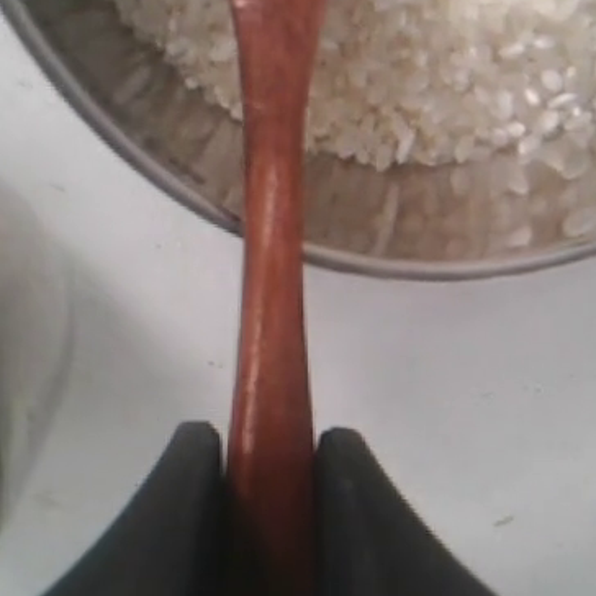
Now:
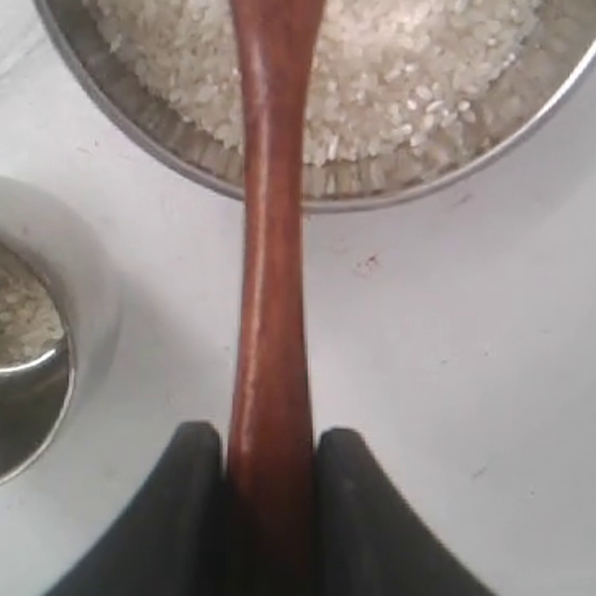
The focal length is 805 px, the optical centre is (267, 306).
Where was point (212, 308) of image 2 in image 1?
[195, 310]
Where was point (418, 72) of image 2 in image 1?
[551, 51]
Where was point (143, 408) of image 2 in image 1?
[95, 426]
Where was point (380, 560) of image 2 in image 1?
on the gripper
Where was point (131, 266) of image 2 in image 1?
[90, 250]
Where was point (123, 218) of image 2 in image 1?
[81, 185]
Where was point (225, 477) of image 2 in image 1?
on the gripper
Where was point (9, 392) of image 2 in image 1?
out of view
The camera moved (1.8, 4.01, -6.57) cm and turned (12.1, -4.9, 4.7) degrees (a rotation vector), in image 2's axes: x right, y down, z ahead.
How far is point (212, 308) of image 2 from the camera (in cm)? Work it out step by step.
Match in image 1: (195, 310)
Lens distortion: small
With the camera's turn undone = (195, 310) rotated by (-12.1, 4.9, -4.7) degrees = (271, 486)
Disparity in y = 486 - 308 = 178 px
Pixels from centre = 486 - 306 = 180 px
Depth = (focal length * move down - pixels from centre * move ahead) / disparity = (805 * 4.01 - 180 * (-6.57)) / 178 = (3228.05 - (-1182.6)) / 178 = 4410.65 / 178 = 24.8 cm
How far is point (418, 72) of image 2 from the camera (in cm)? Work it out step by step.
Match in image 1: (551, 51)
Lens distortion: small
With the camera's turn undone = (551, 51) rotated by (-12.1, 4.9, -4.7) degrees = (601, 199)
Disparity in x = 601 - 418 = 183 px
Pixels from centre = 601 - 267 = 334 px
Depth = (focal length * move right - pixels from centre * move ahead) / disparity = (805 * 1.8 - 334 * (-6.57)) / 183 = (1449 - (-2194.38)) / 183 = 3643.38 / 183 = 19.9 cm
